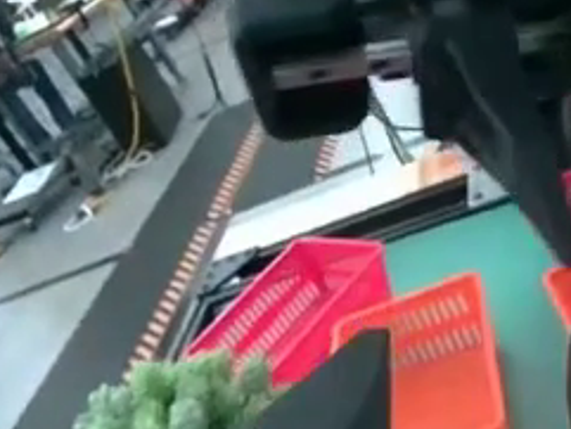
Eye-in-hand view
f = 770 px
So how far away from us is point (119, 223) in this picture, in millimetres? around 3650mm
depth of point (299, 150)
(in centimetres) around 329.0cm
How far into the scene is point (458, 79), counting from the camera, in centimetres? around 23.4cm
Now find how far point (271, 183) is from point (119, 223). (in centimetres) around 87.0cm
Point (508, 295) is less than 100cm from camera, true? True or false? true
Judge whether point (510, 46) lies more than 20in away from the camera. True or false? false
